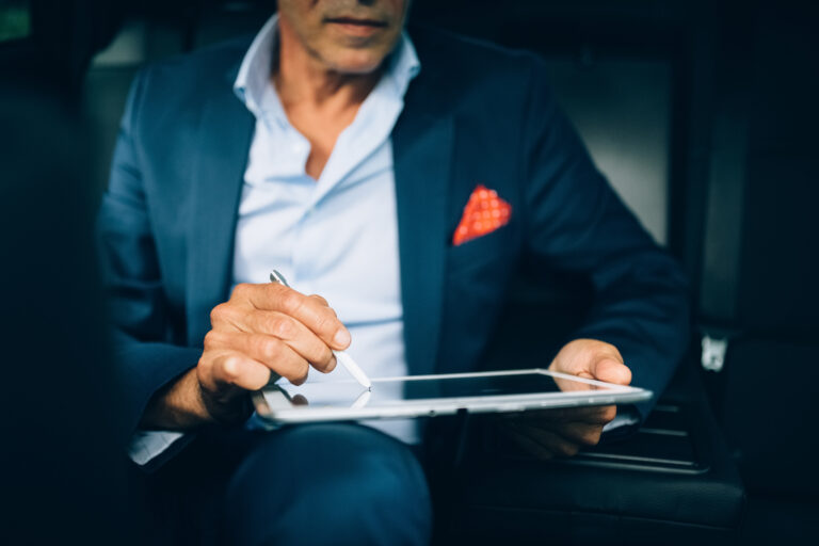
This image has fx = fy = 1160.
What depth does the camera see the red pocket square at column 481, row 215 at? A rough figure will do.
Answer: Its depth is about 100 centimetres.
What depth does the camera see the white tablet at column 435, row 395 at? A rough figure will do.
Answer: Its depth is about 79 centimetres.
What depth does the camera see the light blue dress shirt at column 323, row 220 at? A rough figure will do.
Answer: Its depth is about 98 centimetres.
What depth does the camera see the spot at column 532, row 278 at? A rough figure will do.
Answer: Its depth is about 115 centimetres.
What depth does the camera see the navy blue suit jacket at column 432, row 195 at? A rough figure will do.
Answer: Its depth is about 97 centimetres.
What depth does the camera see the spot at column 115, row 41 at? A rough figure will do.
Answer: Its depth is about 124 centimetres.
